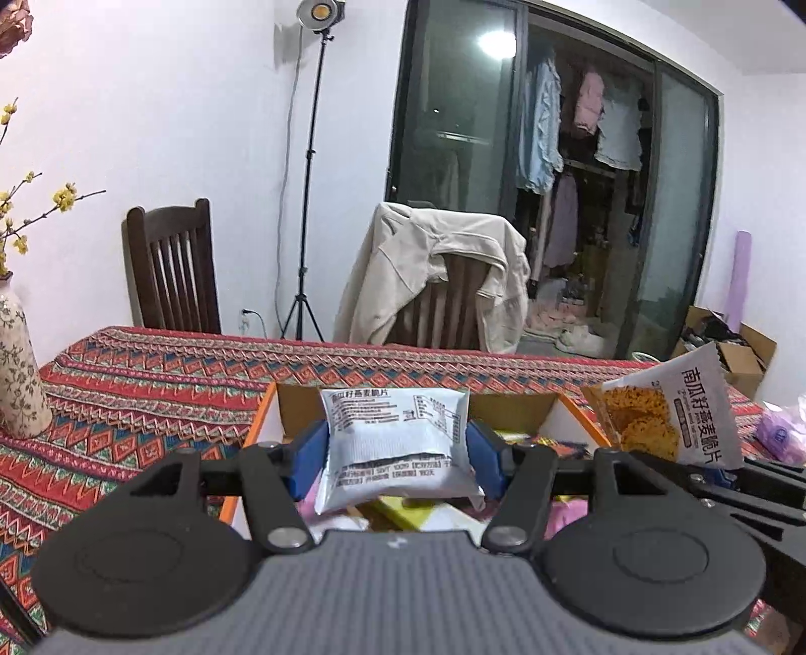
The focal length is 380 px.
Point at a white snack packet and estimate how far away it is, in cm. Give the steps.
Pixel: (393, 418)
Edges: (393, 388), (399, 496)
Size in the image = sqrt((399 - 393)^2 + (496 - 388)^2) = 108 px
Real size: about 4.1 cm
Distance from the camera = focal length * real size / size in the image = 380 * 4.1 / 108 = 14.4 cm
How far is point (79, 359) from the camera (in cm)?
46.6
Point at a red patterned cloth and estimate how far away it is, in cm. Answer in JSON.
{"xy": [151, 383], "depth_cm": 45.1}
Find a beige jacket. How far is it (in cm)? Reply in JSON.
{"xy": [433, 277], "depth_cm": 116.9}
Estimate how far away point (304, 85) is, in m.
1.43
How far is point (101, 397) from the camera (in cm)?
39.0
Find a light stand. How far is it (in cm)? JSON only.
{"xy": [303, 252], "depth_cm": 173.2}
